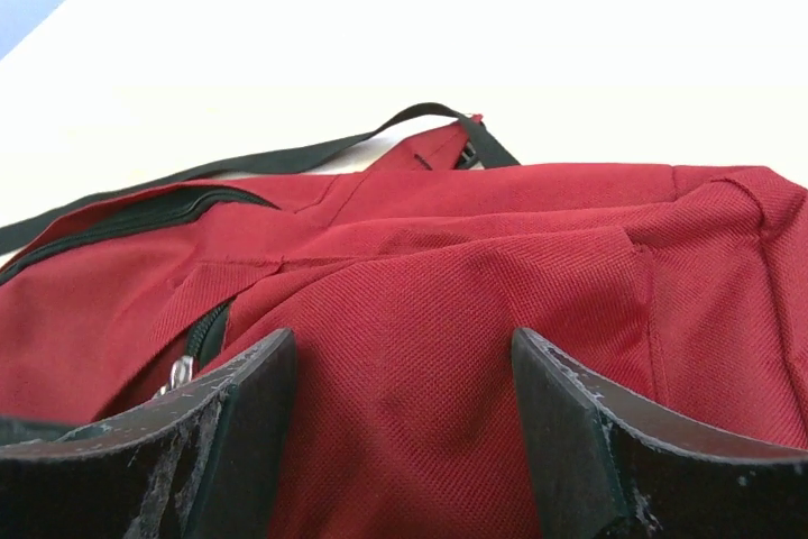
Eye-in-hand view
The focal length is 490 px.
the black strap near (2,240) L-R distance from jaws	Left: 29.4 centimetres
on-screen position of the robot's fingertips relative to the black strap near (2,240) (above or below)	Below
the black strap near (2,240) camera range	34.4 centimetres
